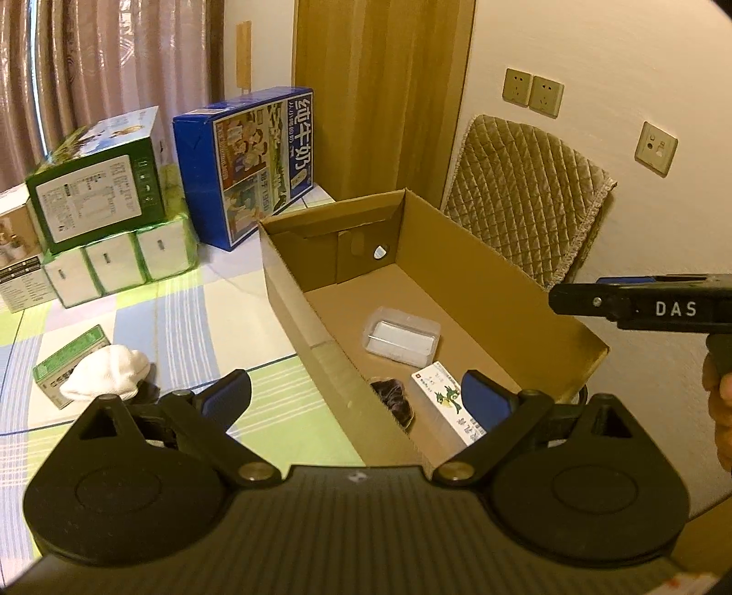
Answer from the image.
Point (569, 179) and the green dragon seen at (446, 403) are 22.7 in apart.
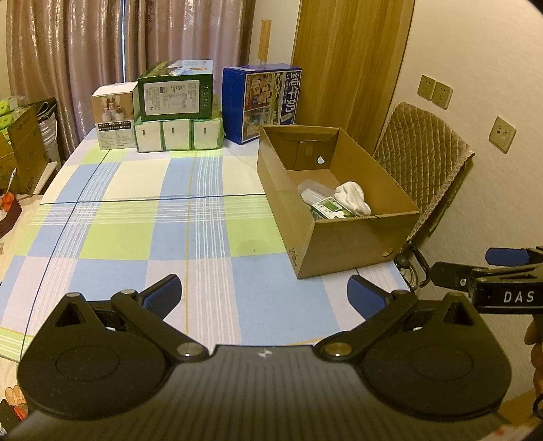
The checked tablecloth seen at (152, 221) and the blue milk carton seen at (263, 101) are 19.2 in apart.
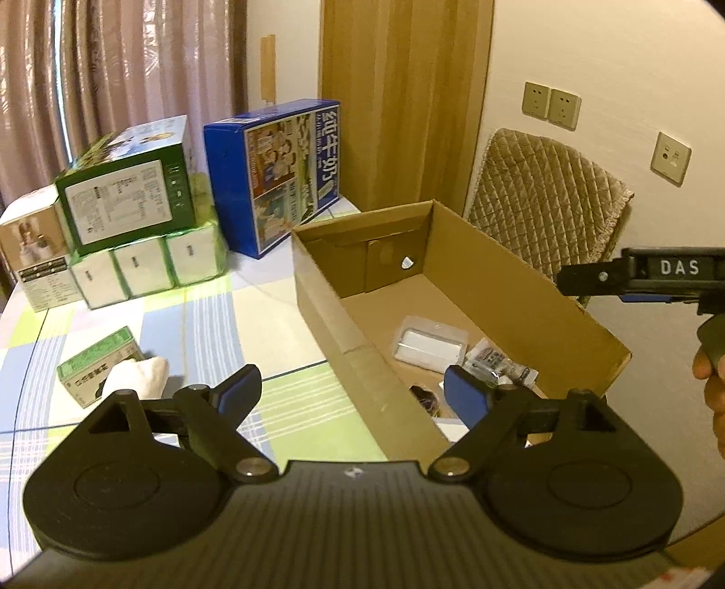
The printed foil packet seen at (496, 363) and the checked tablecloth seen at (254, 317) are 12.5 in apart.
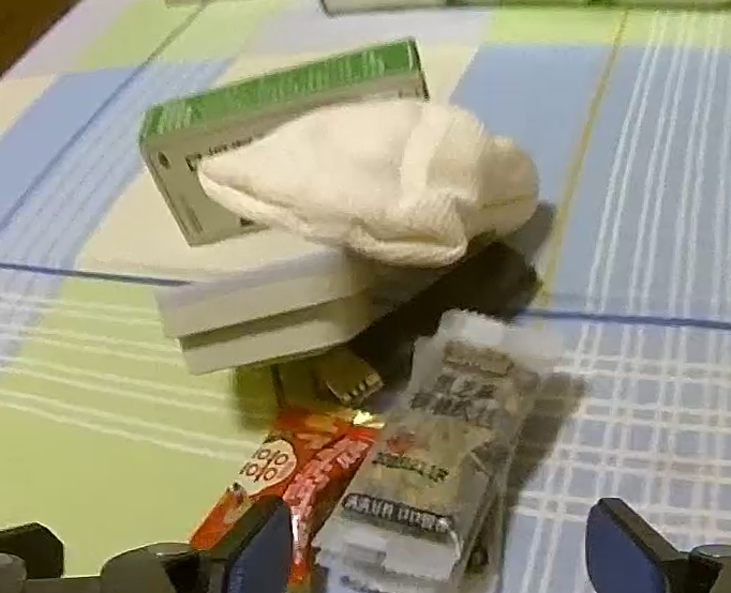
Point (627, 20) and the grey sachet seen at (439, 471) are 11.1 in apart.
